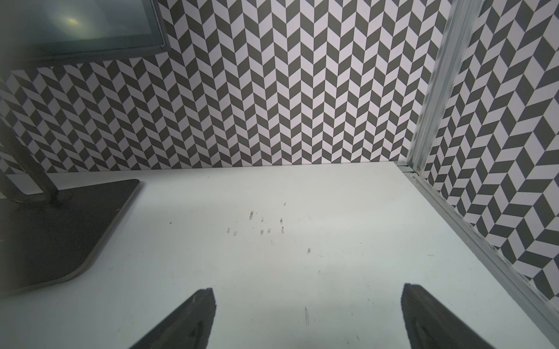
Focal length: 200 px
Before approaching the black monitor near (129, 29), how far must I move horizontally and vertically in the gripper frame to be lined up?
Move the gripper 14.1 cm left and 12.0 cm up.

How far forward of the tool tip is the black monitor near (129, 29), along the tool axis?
Looks like 13.9 cm.

